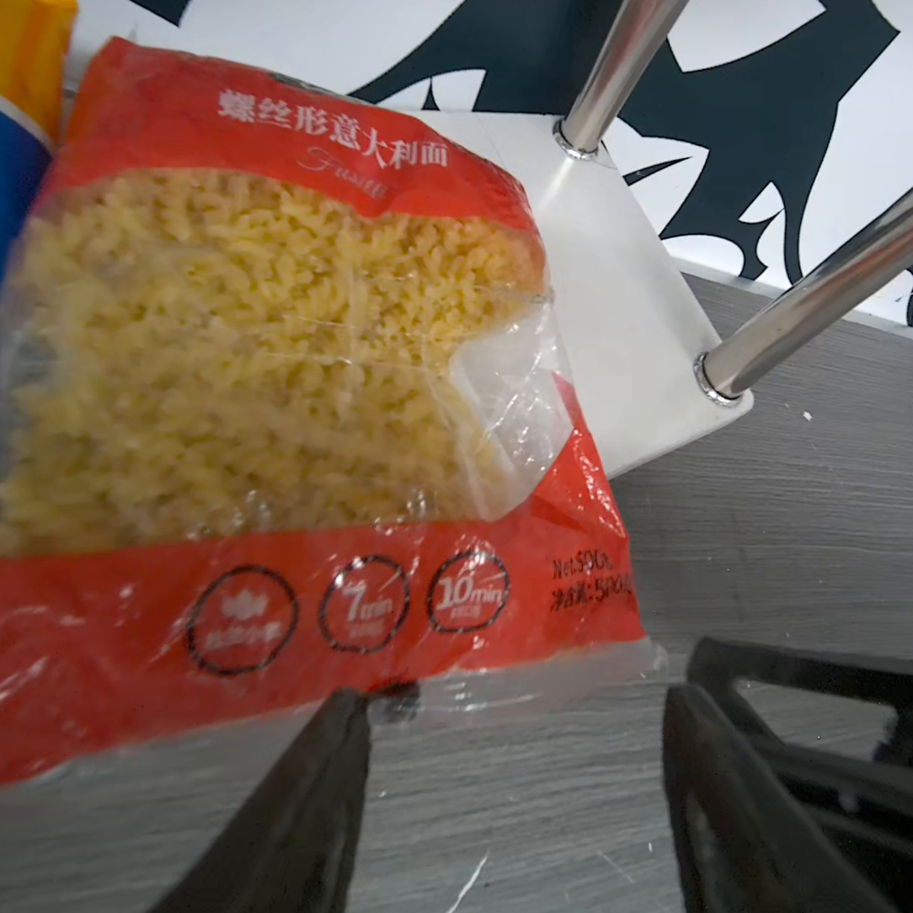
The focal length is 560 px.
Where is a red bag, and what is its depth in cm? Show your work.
Pixel: (285, 497)
Edge pixels: (88, 73), (239, 717)
Size in pixels = sqrt((239 - 88)**2 + (717 - 73)**2) = 661 px
True size ~ 17.1 cm
Distance = focal length * true size / size in pixels = 560 * 17.1 / 661 = 14.5 cm
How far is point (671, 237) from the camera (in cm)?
47.2
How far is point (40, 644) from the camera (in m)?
0.10
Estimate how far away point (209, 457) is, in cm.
13.0
